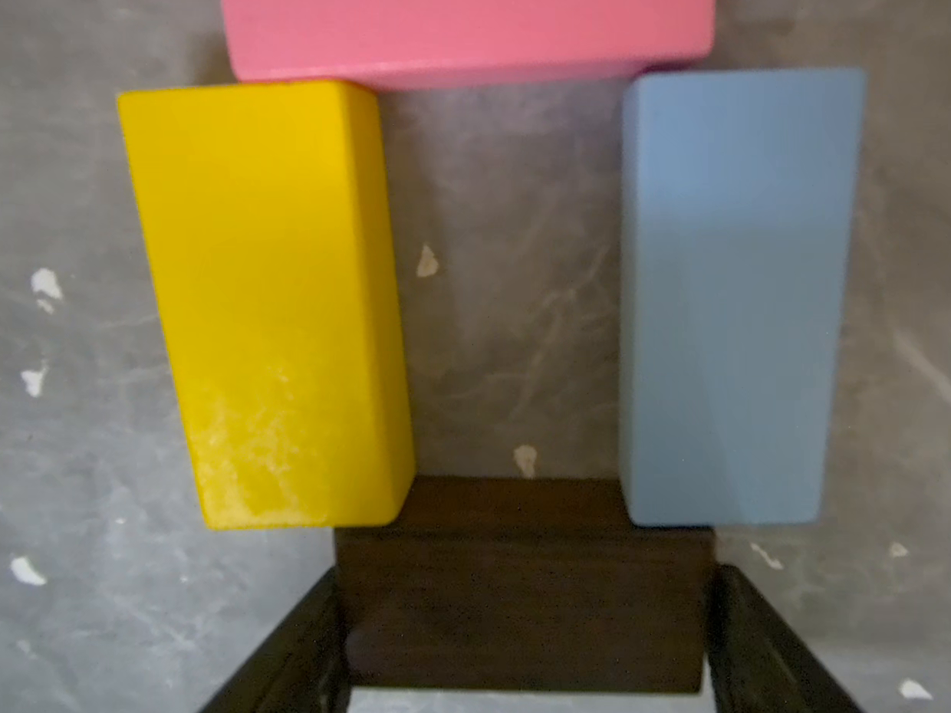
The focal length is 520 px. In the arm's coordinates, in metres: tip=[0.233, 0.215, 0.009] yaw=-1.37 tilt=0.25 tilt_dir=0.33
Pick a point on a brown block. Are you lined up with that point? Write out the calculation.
Brown block: at (519, 631)
Spot straight below the gripper: (525, 594)
Offset right in the picture ≈ 0.000 m
Offset up in the picture ≈ 0.004 m
Picture right, in the arm's axes = (cos(yaw), sin(yaw)) = (cos(-1.37), sin(-1.37)) = (0.199, -0.980)
Picture up, in the arm's axes = (-sin(yaw), cos(yaw)) = (0.980, 0.199)
Move = offset right × picture right + offset up × picture up = 0.000 × (0.199, -0.980) + 0.004 × (0.980, 0.199) = (0.004, 0.001) m
Goal = tip + move = (0.233, 0.215) + (0.004, 0.001) = (0.237, 0.216) m
Length of the move = √(0.004² + 0.001²) = 0.004 m
Lined up (within 0.02 m)? 0.004 < 0.02, so yes
